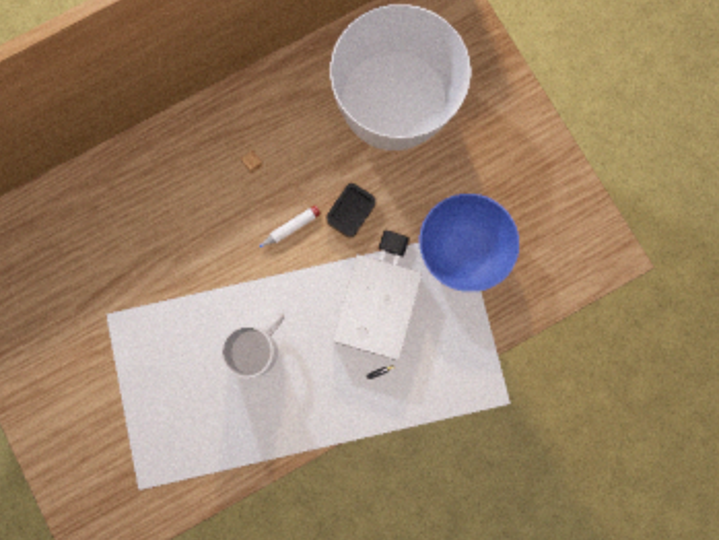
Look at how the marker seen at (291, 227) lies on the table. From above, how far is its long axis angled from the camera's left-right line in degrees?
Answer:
33
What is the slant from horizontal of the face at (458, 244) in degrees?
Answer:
0
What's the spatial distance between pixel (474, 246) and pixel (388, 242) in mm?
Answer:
135
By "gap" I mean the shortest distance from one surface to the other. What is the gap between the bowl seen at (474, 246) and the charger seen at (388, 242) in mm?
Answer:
24
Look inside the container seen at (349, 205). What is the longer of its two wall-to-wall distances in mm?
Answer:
60
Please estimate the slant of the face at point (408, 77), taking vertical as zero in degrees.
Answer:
90
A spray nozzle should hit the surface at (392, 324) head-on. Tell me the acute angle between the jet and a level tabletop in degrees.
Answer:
90
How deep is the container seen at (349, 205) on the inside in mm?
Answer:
13
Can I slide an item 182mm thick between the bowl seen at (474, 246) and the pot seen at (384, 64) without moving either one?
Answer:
no
